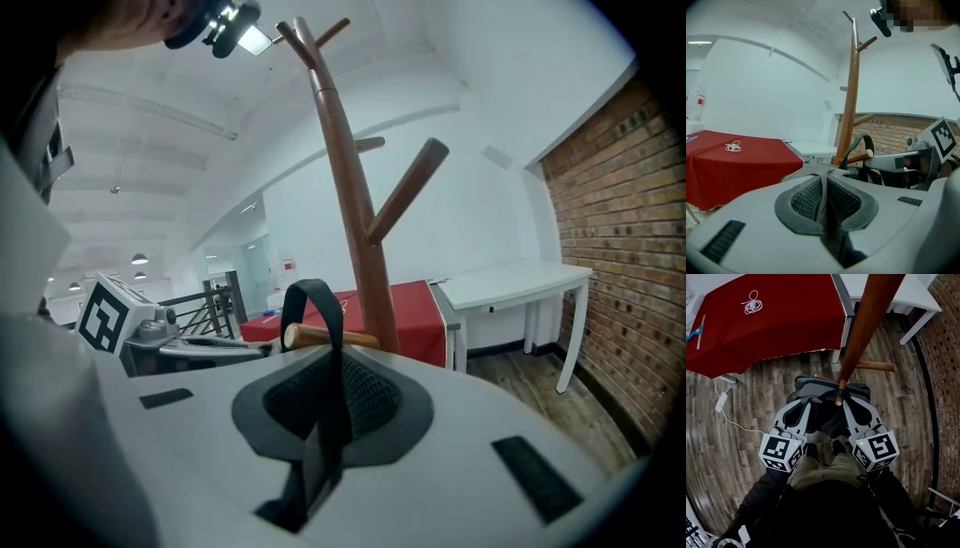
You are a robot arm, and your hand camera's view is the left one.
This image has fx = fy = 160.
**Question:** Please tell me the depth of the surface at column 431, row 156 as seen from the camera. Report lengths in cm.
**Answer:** Roughly 10.2 centimeters.

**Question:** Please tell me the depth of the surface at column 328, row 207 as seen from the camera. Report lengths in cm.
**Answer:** Roughly 142.8 centimeters.

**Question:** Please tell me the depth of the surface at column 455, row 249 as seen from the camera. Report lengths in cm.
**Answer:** Roughly 103.6 centimeters.

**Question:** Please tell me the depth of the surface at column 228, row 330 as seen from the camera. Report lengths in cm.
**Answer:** Roughly 227.0 centimeters.

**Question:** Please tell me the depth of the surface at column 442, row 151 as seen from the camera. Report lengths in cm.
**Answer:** Roughly 10.0 centimeters.

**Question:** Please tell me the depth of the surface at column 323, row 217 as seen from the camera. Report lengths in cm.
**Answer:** Roughly 146.0 centimeters.

